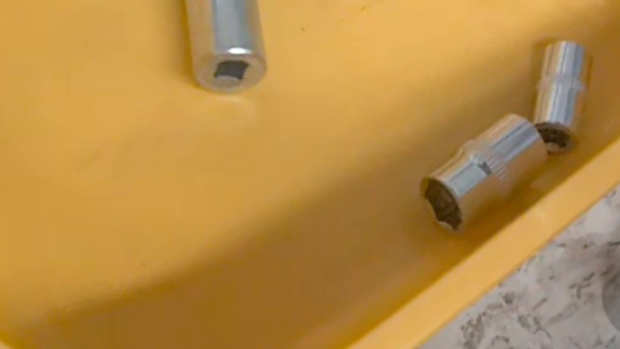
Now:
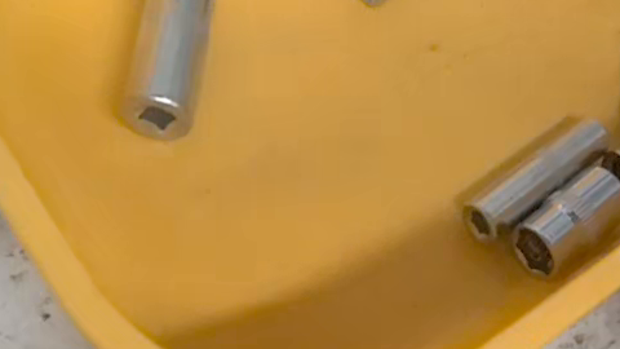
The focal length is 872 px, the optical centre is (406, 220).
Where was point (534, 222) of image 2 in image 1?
[444, 175]
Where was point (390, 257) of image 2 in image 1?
[303, 220]
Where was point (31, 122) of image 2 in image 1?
out of view
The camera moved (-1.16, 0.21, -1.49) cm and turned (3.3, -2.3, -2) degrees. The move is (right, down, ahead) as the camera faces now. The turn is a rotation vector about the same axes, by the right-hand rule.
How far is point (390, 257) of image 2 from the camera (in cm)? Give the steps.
Match in image 1: (303, 220)
Lens distortion: small
With the camera's turn undone = (303, 220) rotated by (-3.3, 2.3, 2) degrees = (337, 267)
Shift in x = 337 - 390 = -53 px
Pixels from centre = 337 - 406 = -69 px
Depth = (focal length × move right - pixels from centre × move ahead) / shift = (872 × (-1.16) - (-69) × (-1.49)) / (-53) = (-1011.52 - 102.81) / (-53) = -1114.33 / (-53) = 21.0 cm
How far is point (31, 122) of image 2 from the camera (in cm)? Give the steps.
Match in image 1: out of view, so can't triangulate
Depth ≈ 19.7 cm
